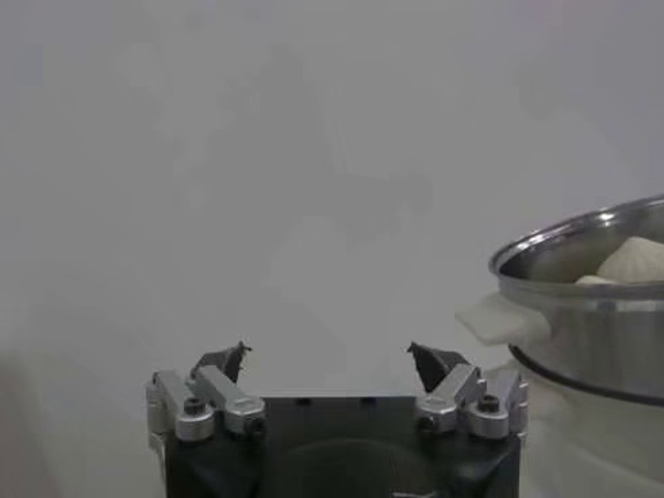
### Pick the farther one: the steamer at pixel (628,305) or the spot at (548,35).
The spot at (548,35).

### Quick sanity check: the spot at (346,314) more than 280 mm out from the camera?
Yes.

### Estimate how far from the lens the spot at (448,117) is. Answer in mm. No need to be exact.
614 mm.

